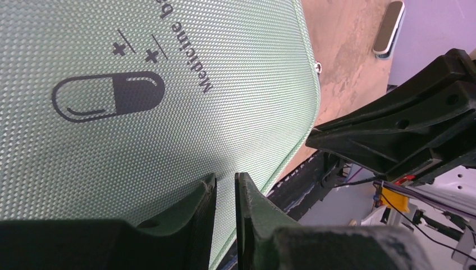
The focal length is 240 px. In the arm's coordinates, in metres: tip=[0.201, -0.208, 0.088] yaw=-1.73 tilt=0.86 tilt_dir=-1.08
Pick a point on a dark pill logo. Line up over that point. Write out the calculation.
Dark pill logo: pixel (109, 95)
Where the gripper would land: (222, 174)
Error right in the picture ≈ -0.057 m
Error up in the picture ≈ 0.057 m
Picture right, in the arm's axes = (cos(yaw), sin(yaw)) = (cos(-1.73), sin(-1.73)) = (-0.159, -0.987)
Picture up, in the arm's axes = (-sin(yaw), cos(yaw)) = (0.987, -0.159)
Move = error right × picture right + error up × picture up = -0.057 × (-0.159, -0.987) + 0.057 × (0.987, -0.159) = (0.065, 0.047) m
Goal = tip + move = (0.201, -0.208) + (0.065, 0.047) = (0.266, -0.161) m
Distance to move = √(0.065² + 0.047²) = 0.080 m
Already lined up (within 0.02 m)? 0.080 ≥ 0.02, so no
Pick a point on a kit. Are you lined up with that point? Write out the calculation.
Kit: pixel (213, 124)
Where the gripper would land: (222, 174)
Error right in the picture ≈ -0.006 m
Error up in the picture ≈ 0.035 m
Picture right, in the arm's axes = (cos(yaw), sin(yaw)) = (cos(-1.73), sin(-1.73)) = (-0.159, -0.987)
Picture up, in the arm's axes = (-sin(yaw), cos(yaw)) = (0.987, -0.159)
Move = error right × picture right + error up × picture up = -0.006 × (-0.159, -0.987) + 0.035 × (0.987, -0.159) = (0.035, 0.000) m
Goal = tip + move = (0.201, -0.208) + (0.035, 0.000) = (0.236, -0.208) m
Distance to move = √(0.035² + 0.000²) = 0.035 m
Lined up (within 0.02 m)? 0.035 ≥ 0.02, so no
